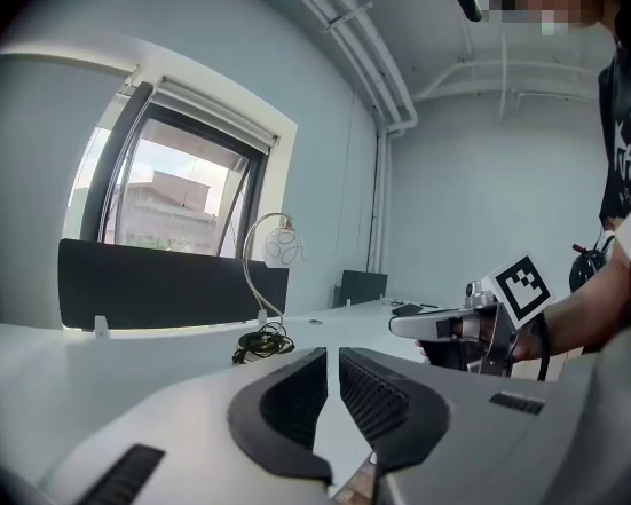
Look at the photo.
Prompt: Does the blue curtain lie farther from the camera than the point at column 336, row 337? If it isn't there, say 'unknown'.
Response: unknown

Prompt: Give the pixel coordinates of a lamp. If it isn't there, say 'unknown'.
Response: column 283, row 246

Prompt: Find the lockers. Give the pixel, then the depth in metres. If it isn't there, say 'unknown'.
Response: unknown

